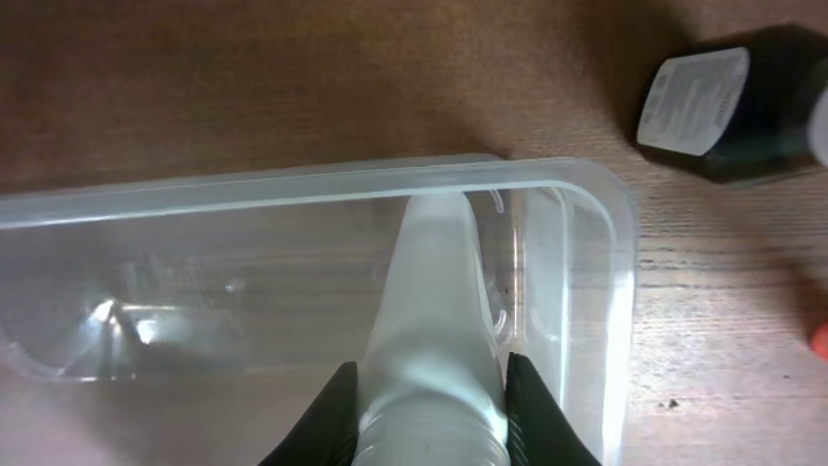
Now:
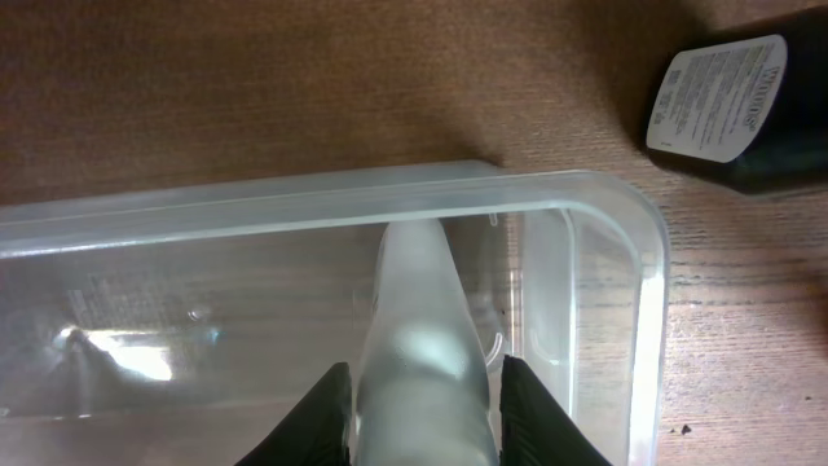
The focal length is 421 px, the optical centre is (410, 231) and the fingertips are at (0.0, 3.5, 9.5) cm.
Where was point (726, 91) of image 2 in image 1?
[701, 94]
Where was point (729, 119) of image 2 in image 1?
[702, 119]
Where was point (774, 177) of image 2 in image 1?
[739, 169]
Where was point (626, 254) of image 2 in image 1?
[607, 232]
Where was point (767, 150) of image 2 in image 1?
[732, 145]
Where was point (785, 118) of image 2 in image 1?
[745, 118]
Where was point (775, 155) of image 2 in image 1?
[739, 150]
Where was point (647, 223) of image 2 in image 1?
[622, 203]
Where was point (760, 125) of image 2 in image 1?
[726, 123]
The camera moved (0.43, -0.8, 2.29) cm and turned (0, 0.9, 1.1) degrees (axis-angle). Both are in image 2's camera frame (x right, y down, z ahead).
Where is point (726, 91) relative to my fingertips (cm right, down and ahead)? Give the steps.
Same point in image 1: (701, 94)
Lens distortion: small
With the camera's turn undone = (701, 94) rotated by (0, -0.9, -1.1) degrees = (689, 90)
Shift in x = 689 - 726 = -37 px
Pixels from centre = 689 - 410 = 279 px
Depth = (focal length * move right - pixels from centre * move ahead) / shift = (421 * 0.43 - 279 * 2.29) / (-37) = (181.03 - 638.91) / (-37) = -457.88 / (-37) = 12.4 cm
Right of the camera = (x - centre x) * depth / focal length = (726 - 410) * 12.4 / 421 = 9.3 cm
Down from the camera = (y - centre y) * depth / focal length = (91 - 231) * 12.4 / 421 = -4.1 cm
From the fingertips = (right, down, depth) - fingertips = (9.3, -4.1, 12.4) - (0.0, 3.5, 9.5) = (9.3, -7.6, 2.9) cm
Between the fingers? no
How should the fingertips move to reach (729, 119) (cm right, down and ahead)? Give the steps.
Same point in image 1: (702, 119)
Lens distortion: small
With the camera's turn undone = (702, 119) rotated by (0, -0.9, -1.1) degrees = (690, 115)
Shift in x = 690 - 729 = -39 px
Pixels from centre = 690 - 410 = 280 px
Depth = (focal length * move right - pixels from centre * move ahead) / shift = (421 * 0.43 - 280 * 2.29) / (-39) = (181.03 - 641.2) / (-39) = -460.17 / (-39) = 11.8 cm
Right of the camera ≈ 9.1 cm
Down from the camera ≈ -3.2 cm
From the fingertips = (right, down, depth) - fingertips = (9.1, -3.2, 11.8) - (0.0, 3.5, 9.5) = (9.1, -6.7, 2.3) cm
Between the fingers? no
